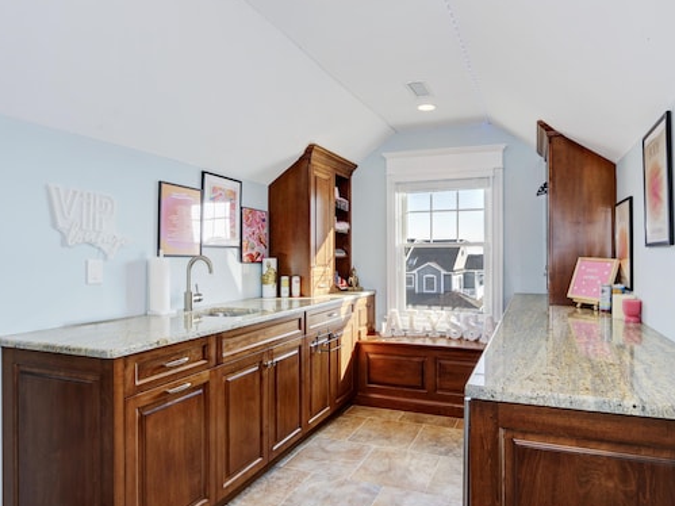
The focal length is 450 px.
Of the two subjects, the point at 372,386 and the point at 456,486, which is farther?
the point at 372,386

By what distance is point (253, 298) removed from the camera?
358cm

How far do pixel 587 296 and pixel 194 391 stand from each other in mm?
2354

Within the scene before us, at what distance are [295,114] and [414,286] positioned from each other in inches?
77.7

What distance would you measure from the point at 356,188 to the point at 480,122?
1.31m

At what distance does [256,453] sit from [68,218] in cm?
157

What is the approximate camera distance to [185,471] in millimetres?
2089

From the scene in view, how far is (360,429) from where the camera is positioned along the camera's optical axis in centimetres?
338

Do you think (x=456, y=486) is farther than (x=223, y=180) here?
No

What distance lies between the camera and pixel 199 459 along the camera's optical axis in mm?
2161

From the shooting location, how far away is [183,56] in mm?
2190

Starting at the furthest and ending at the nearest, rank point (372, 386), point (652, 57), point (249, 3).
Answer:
point (372, 386), point (249, 3), point (652, 57)

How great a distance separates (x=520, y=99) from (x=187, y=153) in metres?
2.09

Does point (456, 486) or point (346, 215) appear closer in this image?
point (456, 486)

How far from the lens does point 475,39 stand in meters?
2.13

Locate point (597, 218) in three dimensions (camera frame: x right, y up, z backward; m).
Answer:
(1.73, 0.23, -2.85)

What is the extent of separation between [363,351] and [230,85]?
2393mm

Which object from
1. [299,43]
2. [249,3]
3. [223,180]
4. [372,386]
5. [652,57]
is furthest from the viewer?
[372,386]

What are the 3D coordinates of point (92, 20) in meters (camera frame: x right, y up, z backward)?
(-0.95, 0.90, -1.82)

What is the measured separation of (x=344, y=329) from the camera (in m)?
3.69

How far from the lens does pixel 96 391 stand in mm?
1768

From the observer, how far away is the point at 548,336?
6.36 feet

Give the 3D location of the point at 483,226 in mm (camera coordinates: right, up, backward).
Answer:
(1333, 240, -3961)
